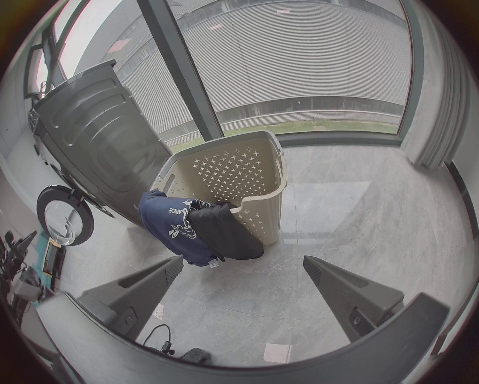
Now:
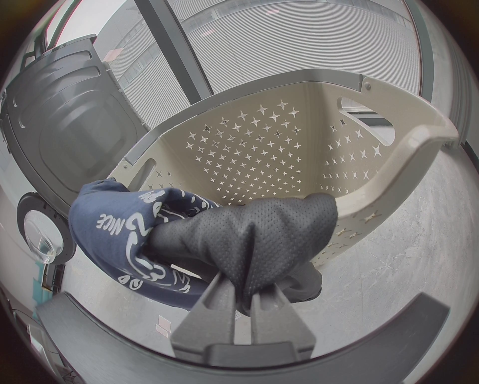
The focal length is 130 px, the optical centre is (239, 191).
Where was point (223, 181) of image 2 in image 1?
[215, 187]
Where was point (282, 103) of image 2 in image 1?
[249, 148]
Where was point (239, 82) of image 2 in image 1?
[234, 102]
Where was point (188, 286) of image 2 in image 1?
[196, 234]
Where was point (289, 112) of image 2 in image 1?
[253, 153]
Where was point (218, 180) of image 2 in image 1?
[211, 185]
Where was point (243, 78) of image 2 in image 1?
[237, 99]
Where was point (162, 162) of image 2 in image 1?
[178, 176]
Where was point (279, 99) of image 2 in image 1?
[247, 146]
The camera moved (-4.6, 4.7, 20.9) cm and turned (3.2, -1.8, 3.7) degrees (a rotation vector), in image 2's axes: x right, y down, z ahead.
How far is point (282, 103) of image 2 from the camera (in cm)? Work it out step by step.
Same point in image 1: (249, 148)
Lens distortion: too large to triangulate
Depth by eye ≈ 21.0 cm
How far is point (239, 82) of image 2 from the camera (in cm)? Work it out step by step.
Same point in image 1: (234, 102)
Lens distortion: too large to triangulate
Depth by eye ≈ 55.5 cm
